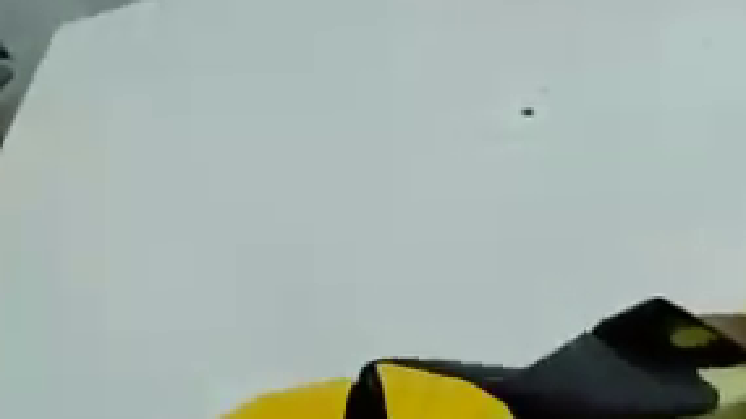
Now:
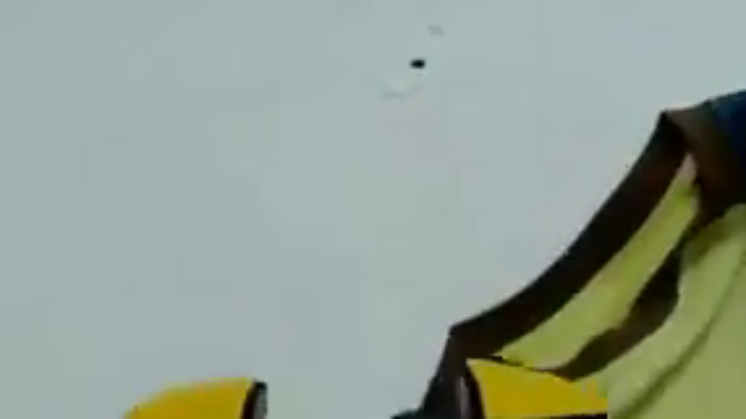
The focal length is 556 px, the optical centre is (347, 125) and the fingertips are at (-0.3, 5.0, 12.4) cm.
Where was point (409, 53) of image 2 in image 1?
[518, 102]
